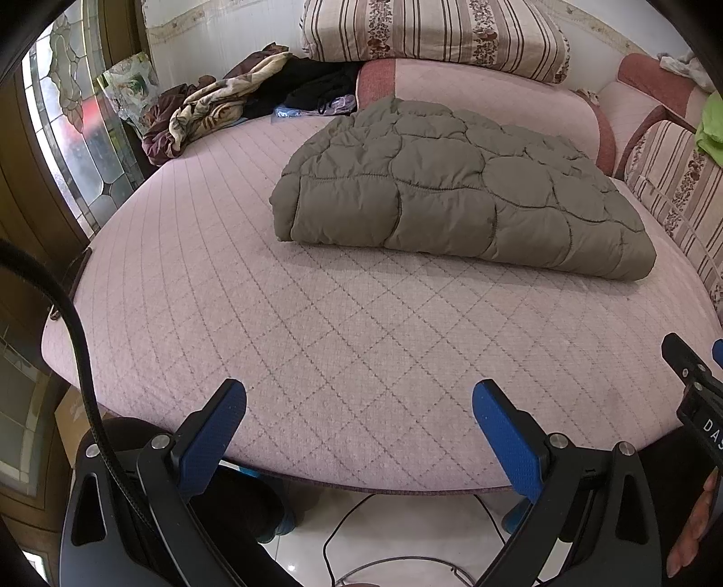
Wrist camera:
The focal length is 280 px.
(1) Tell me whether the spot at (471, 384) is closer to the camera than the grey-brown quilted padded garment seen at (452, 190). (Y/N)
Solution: Y
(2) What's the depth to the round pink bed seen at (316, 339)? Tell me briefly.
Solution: Close to 23.3 cm.
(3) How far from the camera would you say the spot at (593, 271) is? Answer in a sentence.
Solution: The camera is 25.0 cm from the spot at (593, 271).
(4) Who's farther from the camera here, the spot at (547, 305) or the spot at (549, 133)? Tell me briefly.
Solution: The spot at (549, 133).
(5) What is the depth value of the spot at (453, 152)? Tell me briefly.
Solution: Around 25.1 cm.
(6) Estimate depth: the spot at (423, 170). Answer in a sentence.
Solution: Its depth is about 23.7 cm.
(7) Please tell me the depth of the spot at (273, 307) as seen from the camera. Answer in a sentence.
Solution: Its depth is about 25.4 cm.
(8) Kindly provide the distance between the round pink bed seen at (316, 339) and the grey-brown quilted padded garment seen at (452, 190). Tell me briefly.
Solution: Around 18.4 cm.
